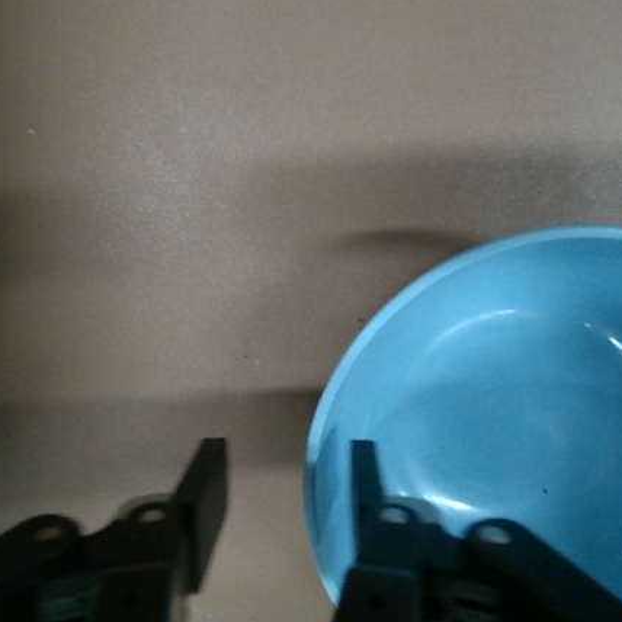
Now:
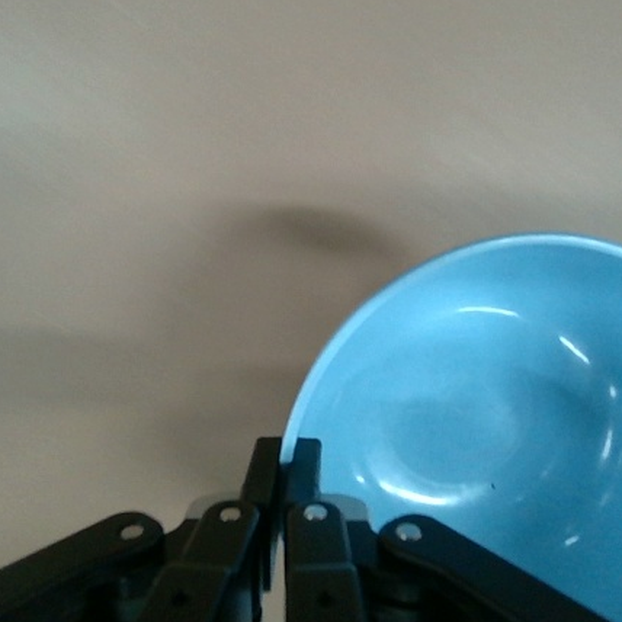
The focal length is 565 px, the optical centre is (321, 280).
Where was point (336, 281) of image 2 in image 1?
out of view
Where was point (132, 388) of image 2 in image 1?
out of view
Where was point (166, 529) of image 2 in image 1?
on the gripper
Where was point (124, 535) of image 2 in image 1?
on the gripper
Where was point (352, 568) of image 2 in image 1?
on the gripper
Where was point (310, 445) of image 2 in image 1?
on the gripper
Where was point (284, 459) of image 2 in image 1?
on the gripper
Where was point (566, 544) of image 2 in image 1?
moved
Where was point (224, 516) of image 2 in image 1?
on the gripper
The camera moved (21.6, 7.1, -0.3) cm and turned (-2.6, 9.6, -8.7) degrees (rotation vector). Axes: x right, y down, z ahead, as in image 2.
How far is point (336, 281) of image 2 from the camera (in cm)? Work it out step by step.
In image 1: out of view, so can't triangulate
Estimated depth ≈ 23.3 cm
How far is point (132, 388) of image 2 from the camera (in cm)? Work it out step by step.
In image 1: out of view, so can't triangulate
Estimated depth ≈ 23.1 cm
